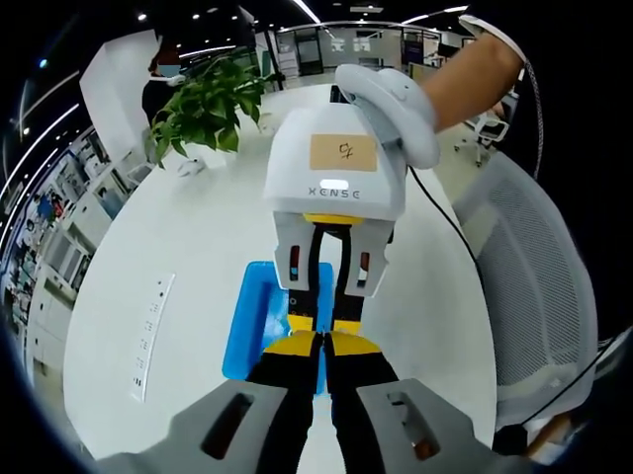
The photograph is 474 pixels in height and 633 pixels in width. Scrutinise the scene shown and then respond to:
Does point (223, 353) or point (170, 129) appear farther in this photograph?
point (170, 129)

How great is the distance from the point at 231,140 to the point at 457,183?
5.815 ft

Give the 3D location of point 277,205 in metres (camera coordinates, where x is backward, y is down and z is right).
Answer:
(-0.082, -0.013, -0.017)

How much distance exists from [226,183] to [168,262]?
0.27 meters

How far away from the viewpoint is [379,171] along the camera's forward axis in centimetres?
7.3

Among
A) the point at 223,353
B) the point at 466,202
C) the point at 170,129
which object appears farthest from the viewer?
the point at 170,129

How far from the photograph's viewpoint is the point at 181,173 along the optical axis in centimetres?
61.4

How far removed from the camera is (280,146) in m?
0.08

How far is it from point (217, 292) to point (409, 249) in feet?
1.10

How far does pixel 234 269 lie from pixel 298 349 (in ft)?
0.96

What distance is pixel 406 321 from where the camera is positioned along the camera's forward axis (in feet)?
0.84

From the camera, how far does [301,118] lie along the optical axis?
0.08 metres

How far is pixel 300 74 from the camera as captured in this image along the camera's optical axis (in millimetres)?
4406

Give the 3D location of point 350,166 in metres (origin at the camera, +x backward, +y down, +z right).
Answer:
(-0.073, -0.026, 0.011)

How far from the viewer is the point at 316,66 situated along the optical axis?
13.726 feet

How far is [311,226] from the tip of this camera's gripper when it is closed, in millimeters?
73

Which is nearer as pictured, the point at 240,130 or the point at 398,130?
the point at 398,130

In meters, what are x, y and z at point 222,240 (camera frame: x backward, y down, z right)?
(-0.394, 0.005, -0.200)

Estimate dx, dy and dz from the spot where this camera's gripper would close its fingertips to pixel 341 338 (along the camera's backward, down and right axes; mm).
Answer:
(13, -5, 8)

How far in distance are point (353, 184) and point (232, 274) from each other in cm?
32.4

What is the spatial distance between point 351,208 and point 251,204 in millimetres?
413

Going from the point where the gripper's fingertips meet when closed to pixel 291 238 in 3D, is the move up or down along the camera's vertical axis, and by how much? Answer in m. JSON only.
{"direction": "up", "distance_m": 0.058}

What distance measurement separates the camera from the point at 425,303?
0.27 m

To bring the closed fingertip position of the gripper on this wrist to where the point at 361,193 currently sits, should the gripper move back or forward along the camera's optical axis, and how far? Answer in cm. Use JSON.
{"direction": "back", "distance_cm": 4.2}

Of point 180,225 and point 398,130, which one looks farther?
point 180,225

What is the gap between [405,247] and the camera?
13.04 inches

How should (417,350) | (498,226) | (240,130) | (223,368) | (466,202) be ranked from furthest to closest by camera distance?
(240,130) → (466,202) → (498,226) → (417,350) → (223,368)
